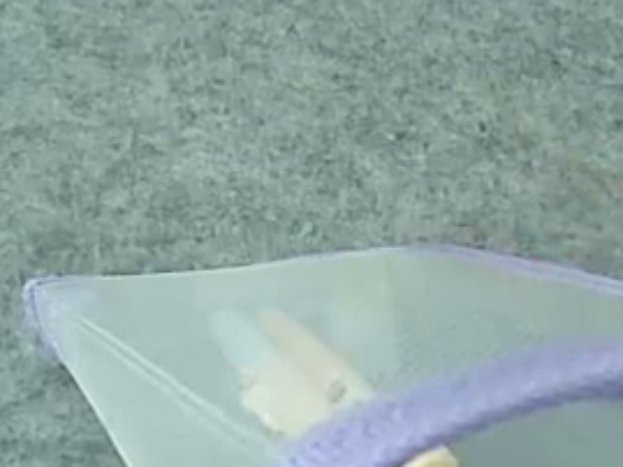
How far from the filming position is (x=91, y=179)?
1.076 ft

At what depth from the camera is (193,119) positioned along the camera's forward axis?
1.135 ft

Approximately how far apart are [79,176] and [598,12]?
203 millimetres

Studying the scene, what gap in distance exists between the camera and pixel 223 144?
34.3cm

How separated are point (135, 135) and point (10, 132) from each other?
3.8 cm

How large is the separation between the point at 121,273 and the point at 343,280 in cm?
6.7

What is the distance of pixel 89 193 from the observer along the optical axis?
0.325 metres

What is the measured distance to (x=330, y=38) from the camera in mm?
373

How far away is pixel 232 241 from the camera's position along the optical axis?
325 millimetres

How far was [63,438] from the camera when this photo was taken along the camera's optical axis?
11.20 inches

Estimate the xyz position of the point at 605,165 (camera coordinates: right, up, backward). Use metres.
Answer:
(0.101, 0.023, -0.363)

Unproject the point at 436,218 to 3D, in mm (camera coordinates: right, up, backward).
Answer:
(41, 5, -341)

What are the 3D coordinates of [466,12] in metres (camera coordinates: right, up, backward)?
(0.056, 0.079, -0.389)

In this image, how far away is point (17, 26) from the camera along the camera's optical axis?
0.353 meters

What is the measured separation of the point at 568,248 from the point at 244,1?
0.141 metres

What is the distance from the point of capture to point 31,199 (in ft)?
1.052
